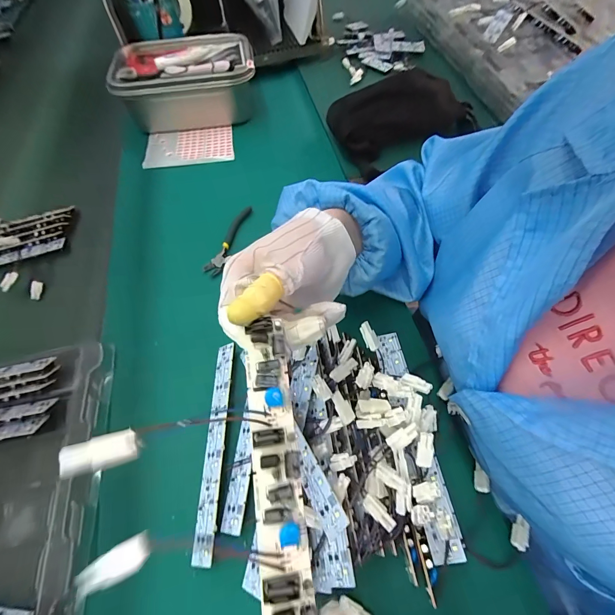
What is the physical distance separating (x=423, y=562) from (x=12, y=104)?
1079mm

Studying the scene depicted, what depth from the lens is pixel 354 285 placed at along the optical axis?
0.31 meters

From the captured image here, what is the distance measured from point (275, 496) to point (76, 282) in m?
0.47

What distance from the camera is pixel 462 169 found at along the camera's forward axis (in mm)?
308

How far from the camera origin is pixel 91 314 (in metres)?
0.47

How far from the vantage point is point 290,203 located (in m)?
0.30

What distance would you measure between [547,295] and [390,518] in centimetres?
18.5

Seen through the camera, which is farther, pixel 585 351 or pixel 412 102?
pixel 412 102

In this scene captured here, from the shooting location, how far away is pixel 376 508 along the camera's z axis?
23.8cm

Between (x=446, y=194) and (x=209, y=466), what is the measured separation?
0.34 m

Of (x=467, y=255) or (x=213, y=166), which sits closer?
(x=467, y=255)

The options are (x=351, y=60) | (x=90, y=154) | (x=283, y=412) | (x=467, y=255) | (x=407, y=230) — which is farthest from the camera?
(x=90, y=154)

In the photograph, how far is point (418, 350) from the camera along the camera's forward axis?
353 millimetres

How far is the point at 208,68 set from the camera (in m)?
0.53

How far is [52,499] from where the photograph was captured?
0.29 meters

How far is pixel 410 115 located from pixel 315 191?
0.30 meters

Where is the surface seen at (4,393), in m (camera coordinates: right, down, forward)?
(-0.315, 0.089, 0.335)

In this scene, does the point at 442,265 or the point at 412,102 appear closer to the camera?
the point at 442,265

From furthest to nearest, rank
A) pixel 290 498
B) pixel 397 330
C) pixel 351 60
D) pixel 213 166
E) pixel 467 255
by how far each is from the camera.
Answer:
pixel 351 60 > pixel 213 166 > pixel 397 330 > pixel 467 255 > pixel 290 498

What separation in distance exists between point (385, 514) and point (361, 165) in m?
0.46

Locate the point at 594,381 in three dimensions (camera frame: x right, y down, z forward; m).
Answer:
(0.156, 0.041, 0.175)

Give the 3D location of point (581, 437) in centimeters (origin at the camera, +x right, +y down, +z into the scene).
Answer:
(12.8, 6.1, 15.1)

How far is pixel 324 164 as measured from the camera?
601 millimetres
